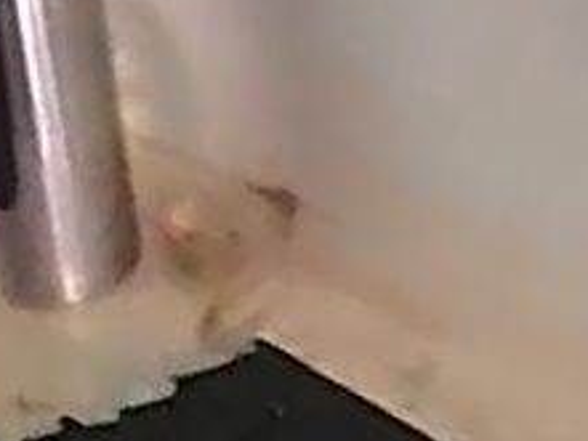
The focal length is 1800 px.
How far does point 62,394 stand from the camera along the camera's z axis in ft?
2.491

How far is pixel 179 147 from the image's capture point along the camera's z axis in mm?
1007

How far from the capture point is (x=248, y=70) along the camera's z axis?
0.956 meters

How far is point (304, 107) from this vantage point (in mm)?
953

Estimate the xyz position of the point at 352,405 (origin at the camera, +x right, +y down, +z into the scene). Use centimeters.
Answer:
(2.4, 7.5, 73.1)

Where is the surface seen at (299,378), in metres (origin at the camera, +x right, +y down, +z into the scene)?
(0.002, 0.066, 0.753)

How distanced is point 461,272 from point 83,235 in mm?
211

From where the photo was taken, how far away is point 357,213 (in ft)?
3.118

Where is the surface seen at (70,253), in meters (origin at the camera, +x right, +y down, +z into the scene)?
(-0.102, 0.015, 0.836)

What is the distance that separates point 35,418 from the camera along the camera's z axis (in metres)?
0.744

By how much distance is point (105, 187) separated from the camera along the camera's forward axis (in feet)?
2.764

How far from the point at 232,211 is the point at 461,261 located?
0.136 meters

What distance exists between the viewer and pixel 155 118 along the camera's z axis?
39.74 inches

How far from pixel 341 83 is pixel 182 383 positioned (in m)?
0.236

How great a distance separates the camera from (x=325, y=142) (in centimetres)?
95.0

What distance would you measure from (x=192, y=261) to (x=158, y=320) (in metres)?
0.055

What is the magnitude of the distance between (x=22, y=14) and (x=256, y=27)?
0.564 feet

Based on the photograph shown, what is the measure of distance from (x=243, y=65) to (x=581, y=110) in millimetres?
194
